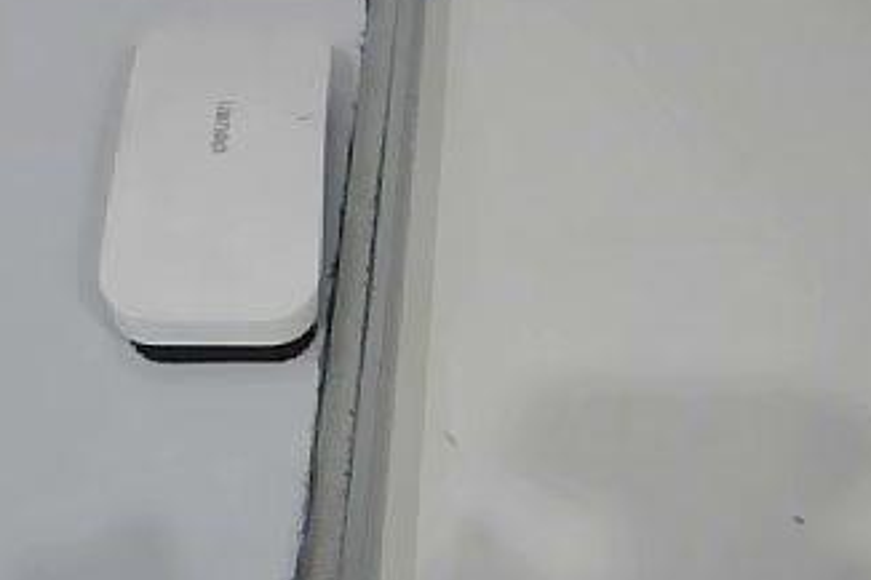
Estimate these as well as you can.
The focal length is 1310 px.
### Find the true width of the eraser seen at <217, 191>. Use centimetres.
Just about 6.0 centimetres.

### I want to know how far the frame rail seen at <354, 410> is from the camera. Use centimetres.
Depth: 36.3 centimetres.

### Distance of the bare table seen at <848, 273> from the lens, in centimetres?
40.9 centimetres from the camera.

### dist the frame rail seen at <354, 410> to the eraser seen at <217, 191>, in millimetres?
Just about 74 millimetres.

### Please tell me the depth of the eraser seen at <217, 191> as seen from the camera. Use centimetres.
It's about 37.0 centimetres away.

